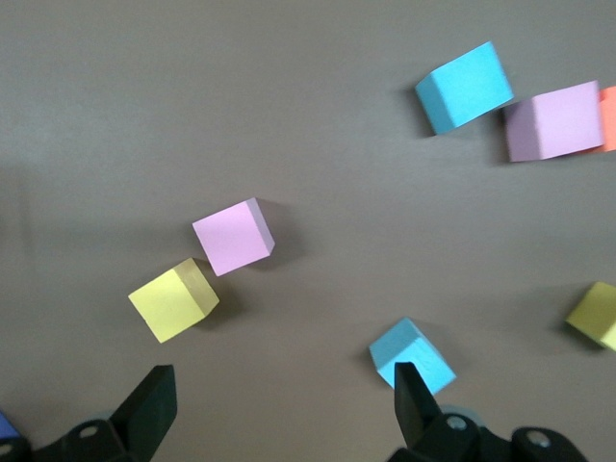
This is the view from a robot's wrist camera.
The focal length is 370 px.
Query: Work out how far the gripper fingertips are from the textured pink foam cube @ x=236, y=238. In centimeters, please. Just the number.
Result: 22.6
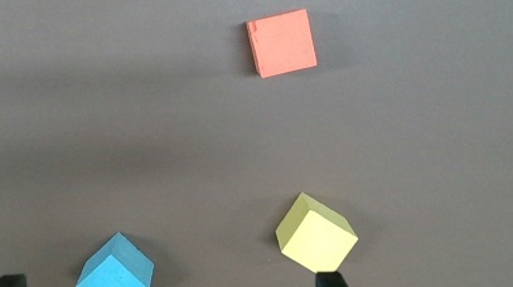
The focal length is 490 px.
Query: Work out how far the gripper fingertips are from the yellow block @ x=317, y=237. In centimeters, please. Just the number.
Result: 40.1
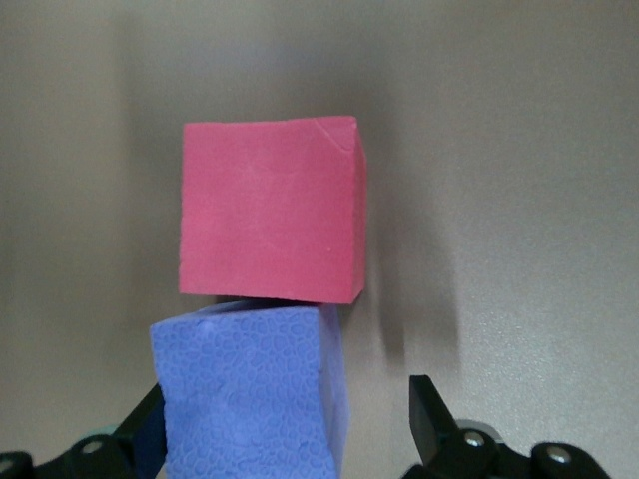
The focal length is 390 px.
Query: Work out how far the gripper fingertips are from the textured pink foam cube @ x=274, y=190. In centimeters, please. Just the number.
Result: 8.6
